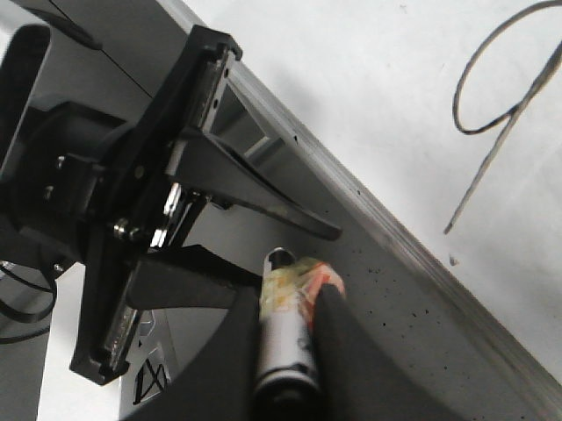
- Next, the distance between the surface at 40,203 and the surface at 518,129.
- 19.7 cm.
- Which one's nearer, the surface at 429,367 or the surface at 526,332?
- The surface at 526,332.
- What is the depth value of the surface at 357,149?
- 25.1 cm.
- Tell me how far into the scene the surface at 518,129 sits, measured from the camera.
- 17.9 cm.
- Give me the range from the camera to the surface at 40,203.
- 17.4 cm.
